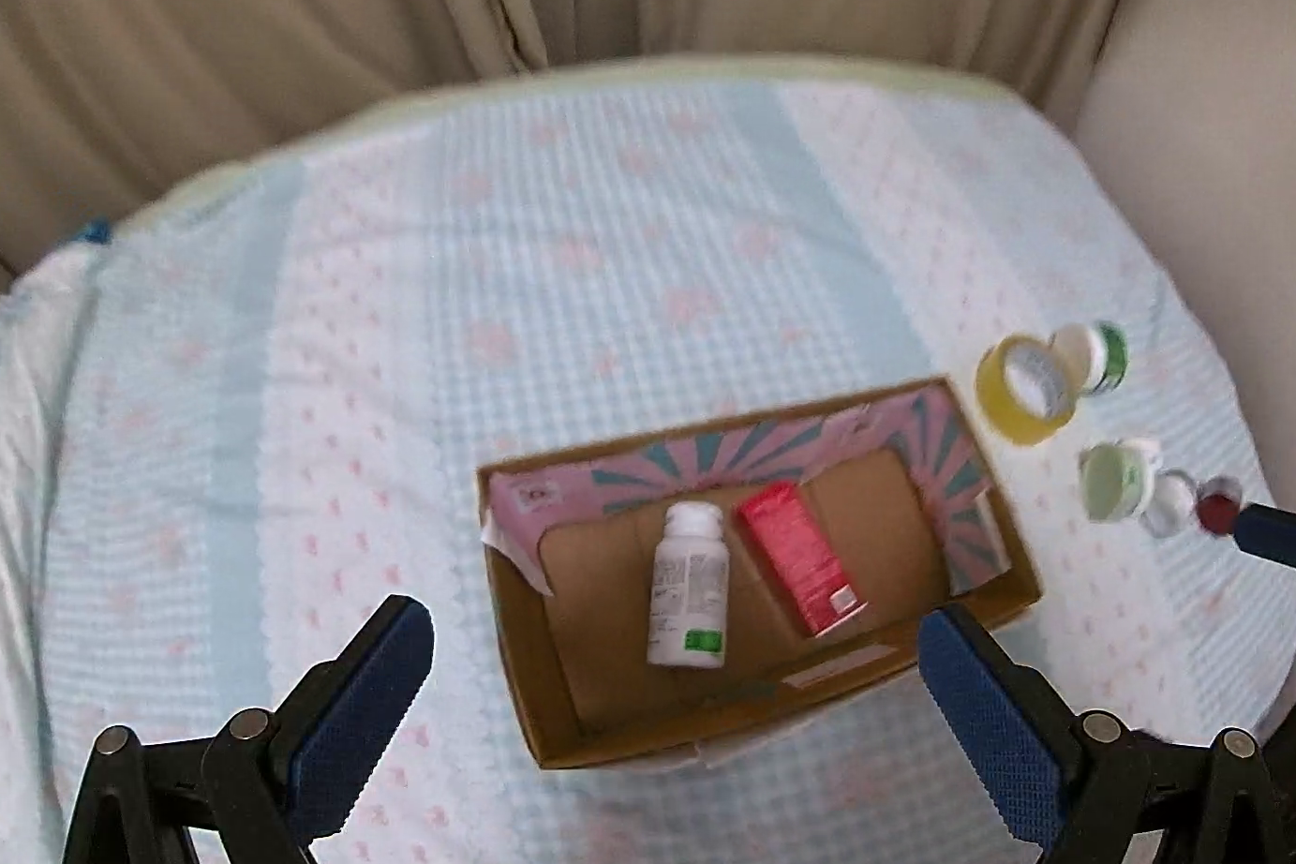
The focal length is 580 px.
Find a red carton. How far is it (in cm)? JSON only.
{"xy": [779, 523], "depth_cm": 39.4}
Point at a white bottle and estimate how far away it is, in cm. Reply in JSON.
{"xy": [690, 574], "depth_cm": 36.2}
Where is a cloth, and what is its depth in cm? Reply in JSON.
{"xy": [216, 430], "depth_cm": 40.5}
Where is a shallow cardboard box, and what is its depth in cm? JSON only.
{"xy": [591, 701], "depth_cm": 36.4}
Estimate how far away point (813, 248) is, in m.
0.518
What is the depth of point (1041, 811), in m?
0.057
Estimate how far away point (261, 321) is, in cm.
45.5
